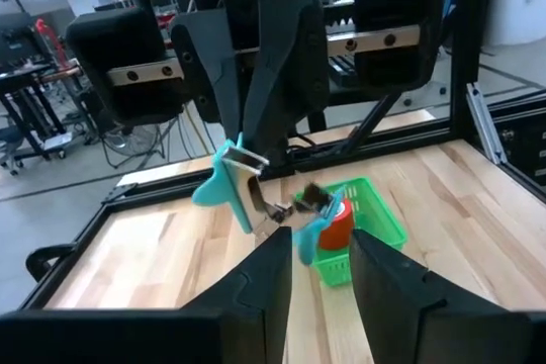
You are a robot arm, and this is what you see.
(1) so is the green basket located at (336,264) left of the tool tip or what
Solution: No.
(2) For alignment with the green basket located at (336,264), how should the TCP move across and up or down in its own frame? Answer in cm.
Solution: 4.3 right / 16.9 down
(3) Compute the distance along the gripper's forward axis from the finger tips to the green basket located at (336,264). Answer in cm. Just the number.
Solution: 24.2
